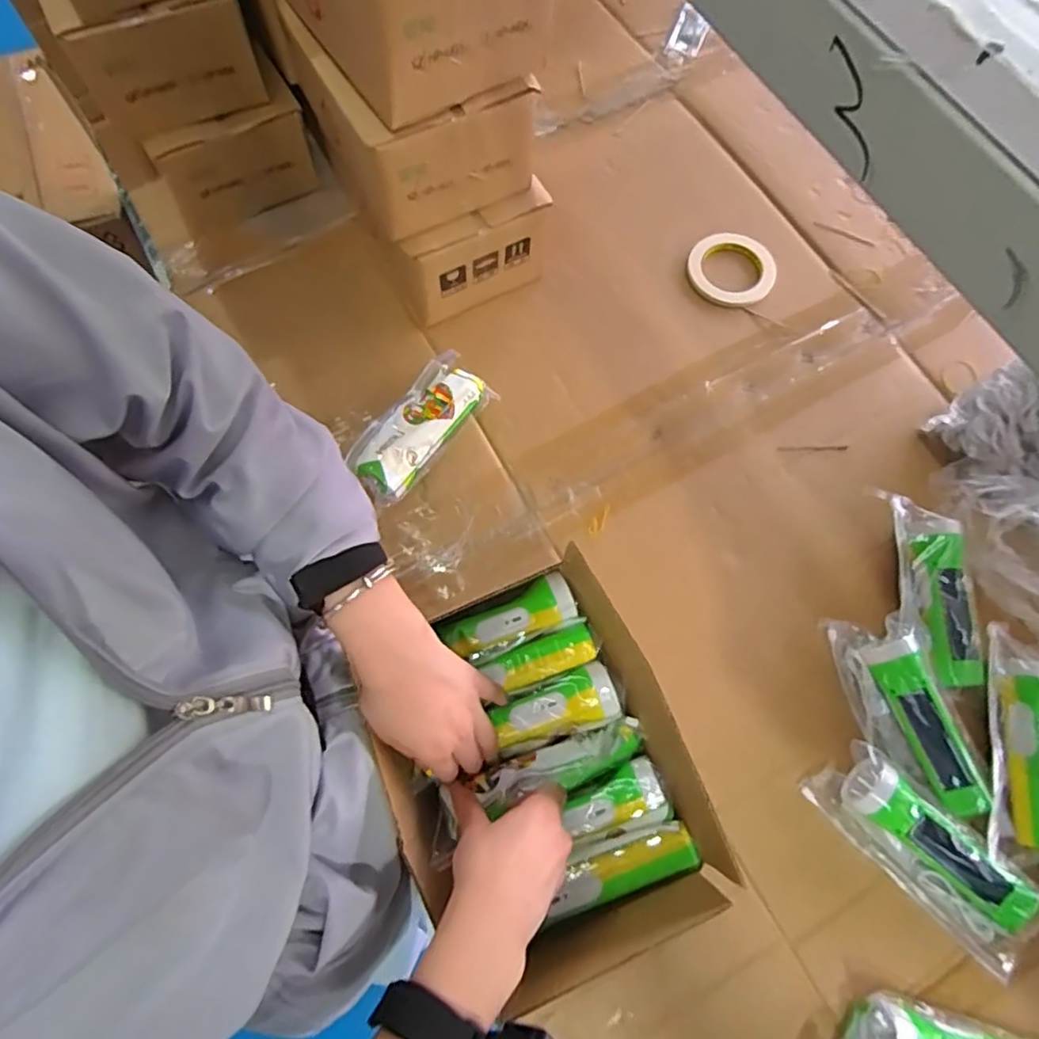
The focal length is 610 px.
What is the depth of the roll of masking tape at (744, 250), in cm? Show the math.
Edge pixels: (685, 270), (777, 270)
Actual size ≈ 12.0 cm
Size in the image = 777 - 685 = 92 px
Distance = focal length × actual size / size in the image = 610 × 12.0 / 92 = 79.6 cm
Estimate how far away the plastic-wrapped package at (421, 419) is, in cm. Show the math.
Edge pixels: (470, 373), (362, 486)
Actual size ≈ 17.8 cm
Size in the image = √((470 - 362)² + (486 - 373)²) = 156 px
Distance = focal length × actual size / size in the image = 610 × 17.8 / 156 = 69.6 cm
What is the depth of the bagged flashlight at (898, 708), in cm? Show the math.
Edge pixels: (859, 629), (961, 819)
Actual size ≈ 21.2 cm
Size in the image = √((961 - 859)² + (819 - 629)²) = 216 px
Distance = focal length × actual size / size in the image = 610 × 21.2 / 216 = 59.9 cm
